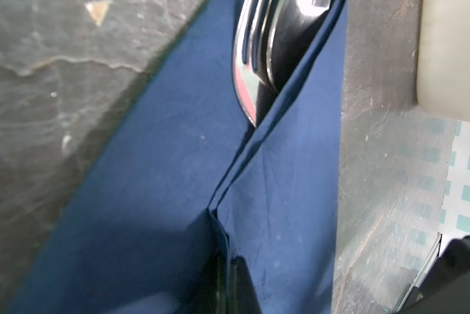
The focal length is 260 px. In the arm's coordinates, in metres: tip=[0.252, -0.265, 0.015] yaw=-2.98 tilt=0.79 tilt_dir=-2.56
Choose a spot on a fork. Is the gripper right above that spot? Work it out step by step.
Fork: pixel (253, 86)
Where the gripper would land: (213, 266)
Error right in the image ≈ 0.013 m
Error up in the image ≈ 0.064 m
Image right, in the arm's axes = (cos(yaw), sin(yaw)) = (cos(-2.98), sin(-2.98)) = (-0.987, -0.161)
Image up, in the arm's axes = (-sin(yaw), cos(yaw)) = (0.161, -0.987)
Move = error right · image right + error up · image up = 0.013 · (-0.987, -0.161) + 0.064 · (0.161, -0.987) = (-0.003, -0.065) m
Goal = tip + move = (0.252, -0.265) + (-0.003, -0.065) = (0.249, -0.330) m
Length of the move = √((-0.003)² + (-0.065)²) = 0.065 m
Lined up (within 0.02 m)? 0.065 ≥ 0.02, so no
